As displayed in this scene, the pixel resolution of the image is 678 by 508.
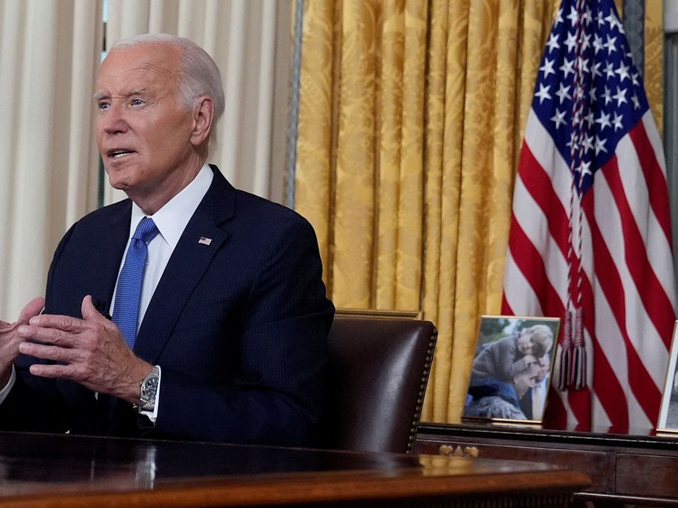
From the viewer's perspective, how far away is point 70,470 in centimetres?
104

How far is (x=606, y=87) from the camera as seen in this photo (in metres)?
3.87

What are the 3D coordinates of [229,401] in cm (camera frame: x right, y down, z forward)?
(-20, 27, 198)

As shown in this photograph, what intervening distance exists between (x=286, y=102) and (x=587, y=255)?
1.37 meters

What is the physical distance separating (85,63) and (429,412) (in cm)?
175

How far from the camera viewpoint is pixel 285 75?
4.41m

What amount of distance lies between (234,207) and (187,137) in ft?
0.77

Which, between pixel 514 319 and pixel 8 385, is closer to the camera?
pixel 8 385

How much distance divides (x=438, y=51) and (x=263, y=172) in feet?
2.71

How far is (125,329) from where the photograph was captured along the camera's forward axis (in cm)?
228

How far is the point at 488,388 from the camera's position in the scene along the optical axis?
139 inches

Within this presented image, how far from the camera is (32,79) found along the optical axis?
379cm

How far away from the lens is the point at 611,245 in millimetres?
3869

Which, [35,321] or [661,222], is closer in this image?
[35,321]

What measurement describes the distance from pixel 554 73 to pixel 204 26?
53.8 inches

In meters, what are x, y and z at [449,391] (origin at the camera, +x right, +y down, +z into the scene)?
(0.40, 0.50, 3.94)

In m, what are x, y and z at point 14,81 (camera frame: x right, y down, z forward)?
(-1.13, -0.60, 3.79)

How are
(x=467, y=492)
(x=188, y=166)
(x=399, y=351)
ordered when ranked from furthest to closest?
(x=188, y=166)
(x=399, y=351)
(x=467, y=492)

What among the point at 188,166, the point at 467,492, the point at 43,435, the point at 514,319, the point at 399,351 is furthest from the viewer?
the point at 514,319

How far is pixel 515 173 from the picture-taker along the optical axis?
402 centimetres

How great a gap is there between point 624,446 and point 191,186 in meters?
1.45

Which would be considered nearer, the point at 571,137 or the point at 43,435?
the point at 43,435

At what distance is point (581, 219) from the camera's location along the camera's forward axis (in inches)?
151
